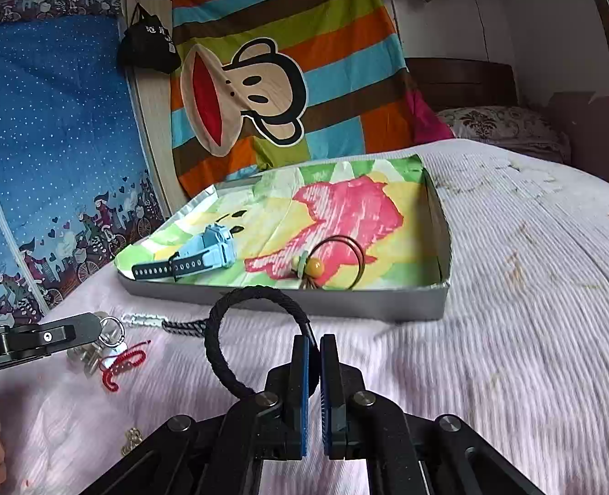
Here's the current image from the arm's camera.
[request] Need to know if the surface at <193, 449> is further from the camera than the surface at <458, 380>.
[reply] no
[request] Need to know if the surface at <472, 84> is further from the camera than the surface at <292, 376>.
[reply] yes
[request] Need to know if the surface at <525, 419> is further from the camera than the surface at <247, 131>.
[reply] no
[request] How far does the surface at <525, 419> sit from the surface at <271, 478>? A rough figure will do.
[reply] ~134 mm
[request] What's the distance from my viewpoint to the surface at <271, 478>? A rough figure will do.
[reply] It's 108 mm away.
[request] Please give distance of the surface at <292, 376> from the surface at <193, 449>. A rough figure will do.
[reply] The distance is about 42 mm.
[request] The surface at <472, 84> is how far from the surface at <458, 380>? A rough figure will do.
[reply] It's about 1644 mm.
